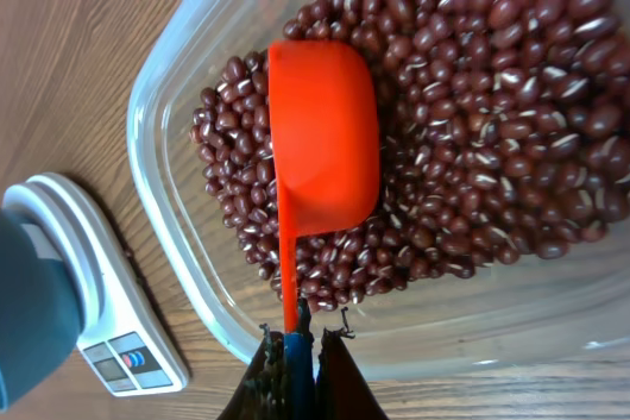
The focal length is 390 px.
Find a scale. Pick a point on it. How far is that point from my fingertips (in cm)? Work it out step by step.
Where the fingertips would meet: at (315, 354), depth: about 9.5 cm
Scale: at (125, 345), depth: about 33.2 cm
Ahead = object depth - fingertip depth = 33.2 - 9.5 = 23.7 cm
Right of the fingertips: about -16.5 cm
Down from the fingertips: about 8.0 cm
Distance = sqrt(ahead^2 + right^2 + down^2) = sqrt(23.7^2 + (-16.5)^2 + 8.0^2) = 30.0 cm
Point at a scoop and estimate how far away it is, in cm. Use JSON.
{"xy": [323, 118], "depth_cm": 10.3}
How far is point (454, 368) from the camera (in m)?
0.178
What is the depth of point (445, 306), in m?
0.172
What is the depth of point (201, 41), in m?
0.115
